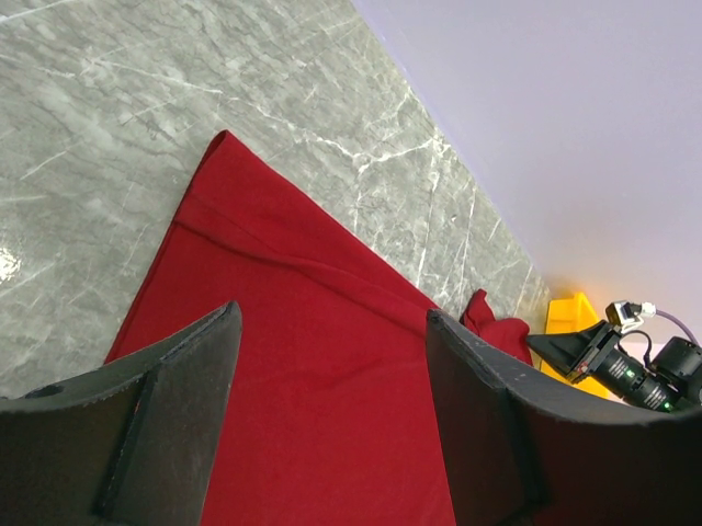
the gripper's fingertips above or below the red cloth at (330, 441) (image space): Above
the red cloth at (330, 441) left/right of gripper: Left
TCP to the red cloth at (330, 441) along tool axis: 4.8cm
